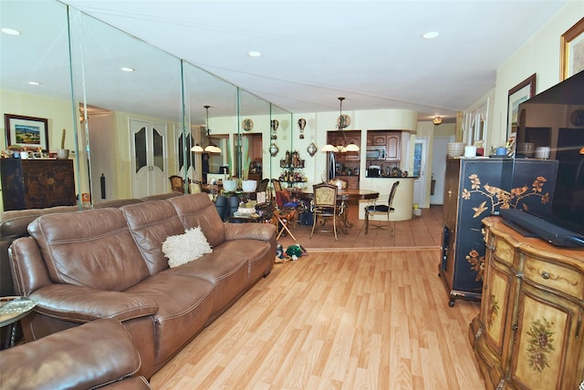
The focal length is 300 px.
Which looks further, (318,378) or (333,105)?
(333,105)

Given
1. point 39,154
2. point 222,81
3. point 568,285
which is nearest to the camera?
point 568,285

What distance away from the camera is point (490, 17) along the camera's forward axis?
2400 millimetres

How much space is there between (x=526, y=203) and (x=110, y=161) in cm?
363

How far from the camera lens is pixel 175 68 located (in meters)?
3.60

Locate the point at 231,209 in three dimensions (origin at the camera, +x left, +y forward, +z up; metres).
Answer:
(0.95, 4.75, -0.22)

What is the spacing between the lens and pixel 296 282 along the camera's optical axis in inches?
136

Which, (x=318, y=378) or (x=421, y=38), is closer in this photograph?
(x=318, y=378)

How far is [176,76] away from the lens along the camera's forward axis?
12.1ft

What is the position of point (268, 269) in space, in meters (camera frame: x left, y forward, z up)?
(0.27, 3.51, -0.86)

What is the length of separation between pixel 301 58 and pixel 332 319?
2.75 meters

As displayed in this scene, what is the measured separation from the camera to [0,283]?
1.85 meters

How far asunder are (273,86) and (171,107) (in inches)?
63.8

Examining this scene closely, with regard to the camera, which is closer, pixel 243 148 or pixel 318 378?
pixel 318 378

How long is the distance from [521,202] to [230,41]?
290cm

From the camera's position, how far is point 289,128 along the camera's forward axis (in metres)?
7.55

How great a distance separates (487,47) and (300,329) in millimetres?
3242

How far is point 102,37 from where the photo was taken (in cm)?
275

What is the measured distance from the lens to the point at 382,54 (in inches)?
127

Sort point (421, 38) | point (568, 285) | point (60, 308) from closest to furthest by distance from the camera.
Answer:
1. point (568, 285)
2. point (60, 308)
3. point (421, 38)

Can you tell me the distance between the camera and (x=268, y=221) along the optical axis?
493cm

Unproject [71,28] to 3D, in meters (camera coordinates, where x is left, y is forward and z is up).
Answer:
(1.79, 2.46, 1.35)

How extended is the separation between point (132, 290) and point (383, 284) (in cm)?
251
